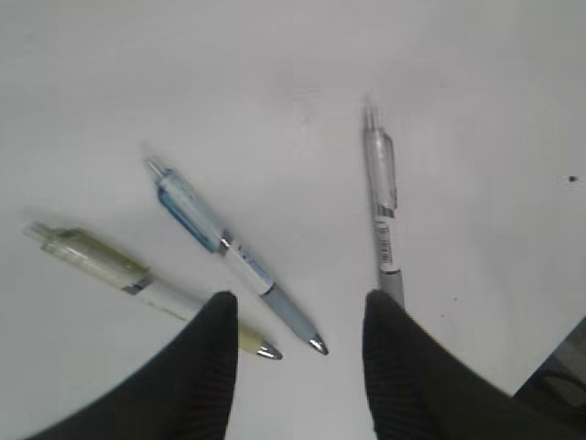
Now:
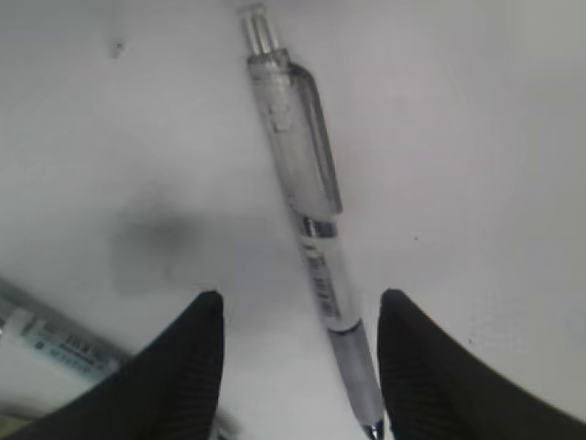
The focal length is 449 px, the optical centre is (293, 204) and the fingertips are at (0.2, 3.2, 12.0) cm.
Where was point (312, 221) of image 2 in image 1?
[385, 208]
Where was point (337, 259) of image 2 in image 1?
[393, 231]
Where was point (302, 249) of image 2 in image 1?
[375, 224]
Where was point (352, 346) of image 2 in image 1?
[395, 281]
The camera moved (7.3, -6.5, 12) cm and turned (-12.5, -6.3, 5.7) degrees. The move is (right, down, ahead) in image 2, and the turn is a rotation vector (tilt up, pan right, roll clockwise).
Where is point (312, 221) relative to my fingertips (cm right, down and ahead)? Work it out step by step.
In image 1: (385, 208)
Lens distortion: small
With the camera's turn undone = (385, 208) rotated by (12.5, 6.3, -5.7) degrees = (436, 95)
Disparity in y = 95 − 221 = -126 px
Pixels from centre = 95 − 204 = -109 px
Depth = (focal length × move down − pixels from centre × move ahead) ÷ disparity = (449 × (-6.5) − (-109) × 12) ÷ (-126) = (-2918.5 − (-1308)) ÷ (-126) = -1610.5 ÷ (-126) = 12.8 cm
Right of the camera = (x − centre x) × depth ÷ focal length = (312 − 293) × 12.8 ÷ 449 = 0.5 cm
Down from the camera = (y − centre y) × depth ÷ focal length = (221 − 204) × 12.8 ÷ 449 = 0.5 cm
Offset = (right, down, depth) − fingertips = (0.5, 0.5, 12.8) − (0.2, 3.2, 12.0) = (0.3, -2.7, 0.8) cm
Is that point where the fingertips would close? no
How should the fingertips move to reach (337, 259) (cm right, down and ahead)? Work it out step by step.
In image 1: (393, 231)
Lens distortion: small
With the camera's turn undone = (393, 231) rotated by (12.5, 6.3, -5.7) degrees = (445, 119)
Disparity in y = 119 − 259 = -140 px
Pixels from centre = 119 − 204 = -85 px
Depth = (focal length × move down − pixels from centre × move ahead) ÷ disparity = (449 × (-6.5) − (-85) × 12) ÷ (-140) = (-2918.5 − (-1020)) ÷ (-140) = -1898.5 ÷ (-140) = 13.6 cm
Right of the camera = (x − centre x) × depth ÷ focal length = (337 − 293) × 13.6 ÷ 449 = 1.3 cm
Down from the camera = (y − centre y) × depth ÷ focal length = (259 − 204) × 13.6 ÷ 449 = 1.7 cm
Offset = (right, down, depth) − fingertips = (1.3, 1.7, 13.6) − (0.2, 3.2, 12.0) = (1.1, -1.5, 1.6) cm
Is that point where the fingertips would close? no
